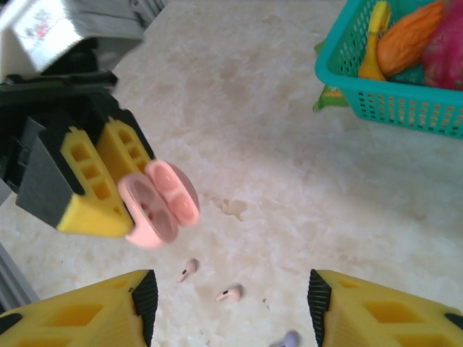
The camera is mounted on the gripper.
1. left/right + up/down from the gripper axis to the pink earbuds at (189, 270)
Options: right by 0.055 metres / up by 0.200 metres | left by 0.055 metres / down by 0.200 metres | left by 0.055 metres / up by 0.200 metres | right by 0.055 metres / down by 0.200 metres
left by 0.055 metres / down by 0.200 metres
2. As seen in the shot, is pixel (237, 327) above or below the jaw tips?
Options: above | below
below
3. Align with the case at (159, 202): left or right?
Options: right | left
left
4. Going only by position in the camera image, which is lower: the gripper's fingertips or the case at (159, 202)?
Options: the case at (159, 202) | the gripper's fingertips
the gripper's fingertips
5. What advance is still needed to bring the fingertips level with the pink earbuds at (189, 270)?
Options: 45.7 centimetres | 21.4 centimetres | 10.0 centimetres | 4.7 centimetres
21.4 centimetres
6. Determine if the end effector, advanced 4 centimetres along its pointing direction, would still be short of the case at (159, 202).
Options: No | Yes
Yes
